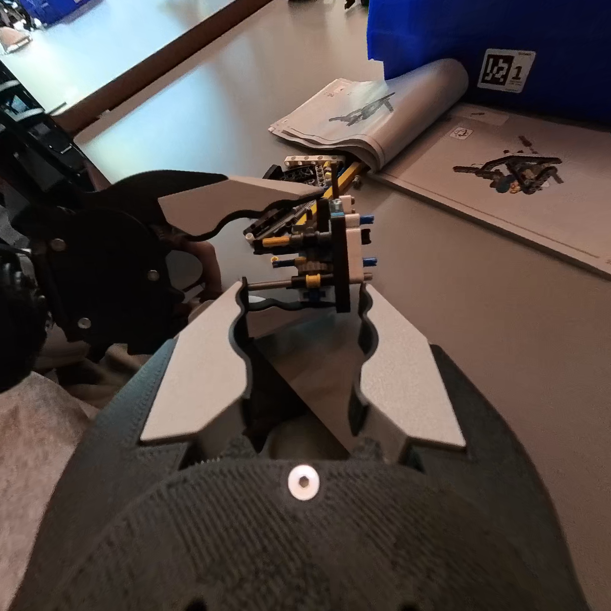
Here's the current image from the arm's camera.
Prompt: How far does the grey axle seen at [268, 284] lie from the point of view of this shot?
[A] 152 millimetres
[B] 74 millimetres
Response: [A] 152 millimetres

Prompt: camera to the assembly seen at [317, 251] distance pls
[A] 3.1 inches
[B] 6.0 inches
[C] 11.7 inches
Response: [B] 6.0 inches

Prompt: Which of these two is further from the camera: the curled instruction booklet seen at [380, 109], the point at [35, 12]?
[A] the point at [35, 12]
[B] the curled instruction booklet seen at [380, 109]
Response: [A] the point at [35, 12]

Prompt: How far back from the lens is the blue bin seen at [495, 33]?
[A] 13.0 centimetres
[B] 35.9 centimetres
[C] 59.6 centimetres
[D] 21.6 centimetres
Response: [D] 21.6 centimetres

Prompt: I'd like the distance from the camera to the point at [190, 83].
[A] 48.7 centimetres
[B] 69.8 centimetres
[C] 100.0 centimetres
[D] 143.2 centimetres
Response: [A] 48.7 centimetres

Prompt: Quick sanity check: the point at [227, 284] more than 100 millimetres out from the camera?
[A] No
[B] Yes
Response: [B] Yes

